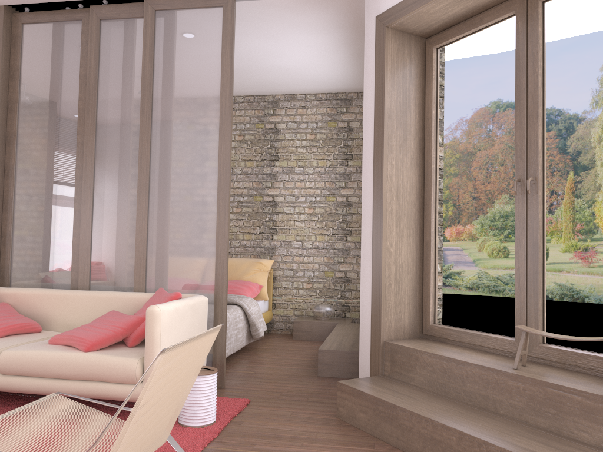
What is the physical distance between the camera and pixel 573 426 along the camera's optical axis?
2494 mm

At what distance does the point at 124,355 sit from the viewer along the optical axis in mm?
3274

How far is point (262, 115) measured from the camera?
717 cm

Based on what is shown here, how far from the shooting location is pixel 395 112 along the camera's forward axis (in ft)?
12.6

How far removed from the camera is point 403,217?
3.85 metres

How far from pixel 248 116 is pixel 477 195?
4.36m

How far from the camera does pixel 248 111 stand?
23.6 ft

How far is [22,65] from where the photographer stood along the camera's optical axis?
4.73m

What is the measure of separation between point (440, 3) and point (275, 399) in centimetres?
301

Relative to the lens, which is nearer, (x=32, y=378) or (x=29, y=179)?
(x=32, y=378)

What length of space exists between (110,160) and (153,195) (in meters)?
0.54

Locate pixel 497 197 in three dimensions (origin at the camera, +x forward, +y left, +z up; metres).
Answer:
(3.38, -1.27, 0.18)

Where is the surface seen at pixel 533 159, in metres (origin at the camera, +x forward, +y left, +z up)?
(3.14, -1.40, 0.40)

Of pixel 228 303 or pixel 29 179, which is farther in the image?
pixel 228 303

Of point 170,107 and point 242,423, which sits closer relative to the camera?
point 242,423

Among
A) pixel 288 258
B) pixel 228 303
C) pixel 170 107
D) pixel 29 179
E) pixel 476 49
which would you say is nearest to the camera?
pixel 476 49

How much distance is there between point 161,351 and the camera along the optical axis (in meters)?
1.80

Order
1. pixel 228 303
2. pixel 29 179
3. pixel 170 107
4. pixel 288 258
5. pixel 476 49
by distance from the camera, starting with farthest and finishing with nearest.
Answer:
1. pixel 288 258
2. pixel 228 303
3. pixel 29 179
4. pixel 170 107
5. pixel 476 49

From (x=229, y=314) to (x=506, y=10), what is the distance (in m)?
3.51

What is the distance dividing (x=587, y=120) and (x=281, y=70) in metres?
3.98

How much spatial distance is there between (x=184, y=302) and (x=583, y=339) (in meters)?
2.42

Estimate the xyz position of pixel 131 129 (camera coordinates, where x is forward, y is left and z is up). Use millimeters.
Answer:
(4466, 1458, 828)

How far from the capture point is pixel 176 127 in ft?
14.3
